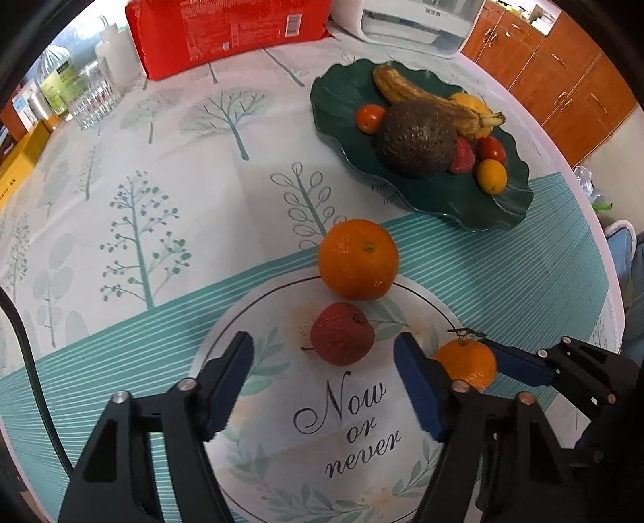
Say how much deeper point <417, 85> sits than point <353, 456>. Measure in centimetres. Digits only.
9.9
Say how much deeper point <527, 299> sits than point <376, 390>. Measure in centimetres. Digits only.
3.0
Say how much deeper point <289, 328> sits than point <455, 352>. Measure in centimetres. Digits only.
2.8
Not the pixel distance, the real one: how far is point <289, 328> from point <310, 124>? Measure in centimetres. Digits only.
17.4
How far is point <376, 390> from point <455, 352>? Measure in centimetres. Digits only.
5.3
